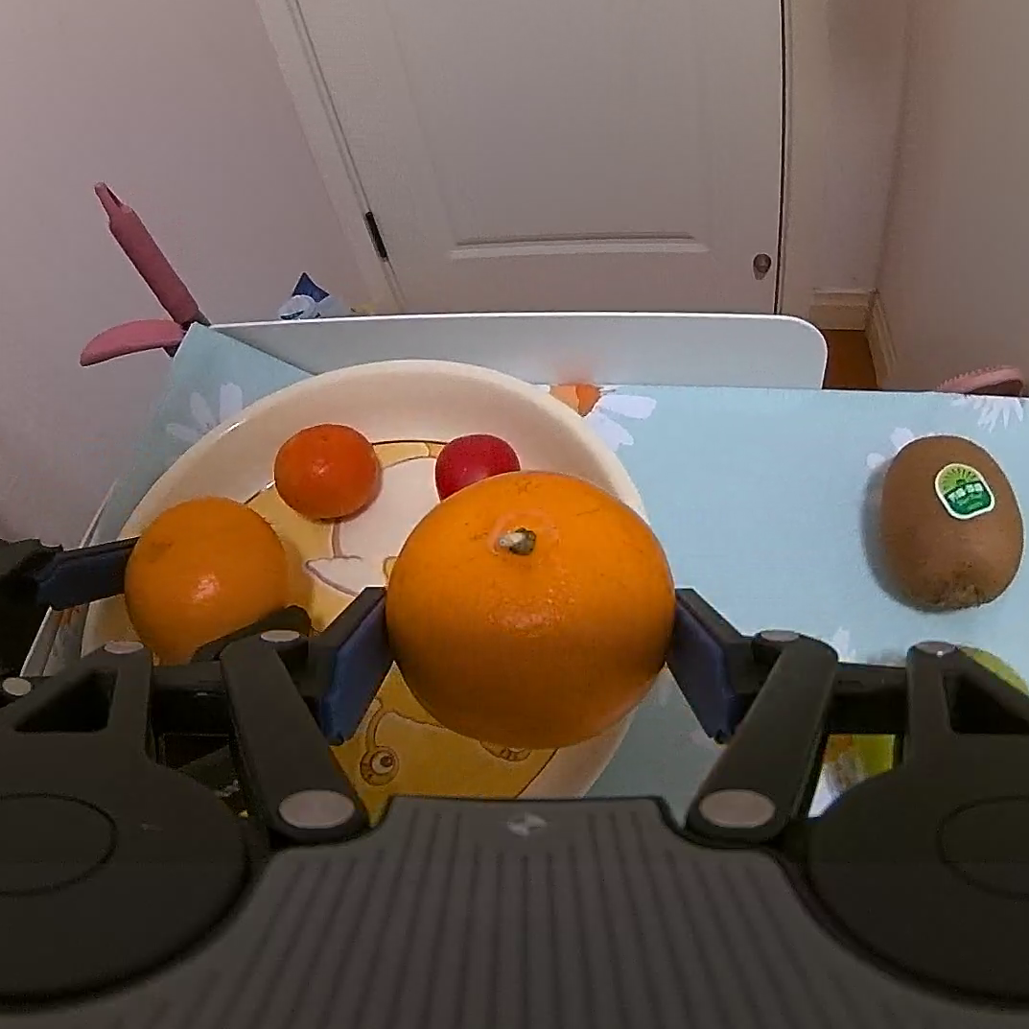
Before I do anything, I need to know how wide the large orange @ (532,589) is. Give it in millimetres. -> 51 millimetres
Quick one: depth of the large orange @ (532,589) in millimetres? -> 115 millimetres
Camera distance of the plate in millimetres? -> 281 millimetres
